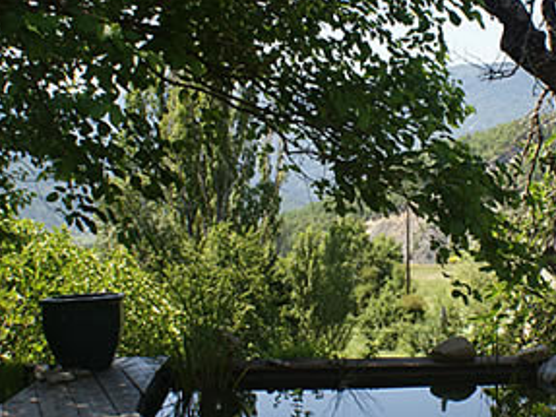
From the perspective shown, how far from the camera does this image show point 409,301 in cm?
1366

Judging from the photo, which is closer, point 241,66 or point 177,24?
point 177,24

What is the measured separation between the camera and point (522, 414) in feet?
15.9

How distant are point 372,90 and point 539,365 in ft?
9.71

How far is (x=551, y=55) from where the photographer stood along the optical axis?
18.9ft

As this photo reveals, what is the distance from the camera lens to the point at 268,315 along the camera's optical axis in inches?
301

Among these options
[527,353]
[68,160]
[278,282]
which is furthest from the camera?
[278,282]

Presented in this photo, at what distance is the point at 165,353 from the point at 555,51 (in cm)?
377

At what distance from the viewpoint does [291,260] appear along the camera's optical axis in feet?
29.0

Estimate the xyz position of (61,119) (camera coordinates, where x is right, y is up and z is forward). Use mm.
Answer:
(-998, 415, 3852)

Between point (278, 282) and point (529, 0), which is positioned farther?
point (278, 282)

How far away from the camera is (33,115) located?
3662mm

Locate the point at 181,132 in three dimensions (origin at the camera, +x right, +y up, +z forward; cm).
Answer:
(-122, 97, 1042)

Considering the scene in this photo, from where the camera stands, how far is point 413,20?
4338 mm

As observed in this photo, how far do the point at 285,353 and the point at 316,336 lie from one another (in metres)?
1.54

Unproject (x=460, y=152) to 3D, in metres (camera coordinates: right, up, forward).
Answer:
(0.88, 0.27, 3.74)

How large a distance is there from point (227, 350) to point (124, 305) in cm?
122

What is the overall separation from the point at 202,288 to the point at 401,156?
3.04 m

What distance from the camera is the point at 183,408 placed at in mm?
5131

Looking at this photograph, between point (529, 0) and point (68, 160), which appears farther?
point (529, 0)

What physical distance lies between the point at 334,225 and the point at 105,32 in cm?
545

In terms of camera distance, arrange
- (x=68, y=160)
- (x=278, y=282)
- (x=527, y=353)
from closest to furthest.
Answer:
(x=68, y=160) → (x=527, y=353) → (x=278, y=282)

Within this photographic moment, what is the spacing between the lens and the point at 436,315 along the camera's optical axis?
806cm
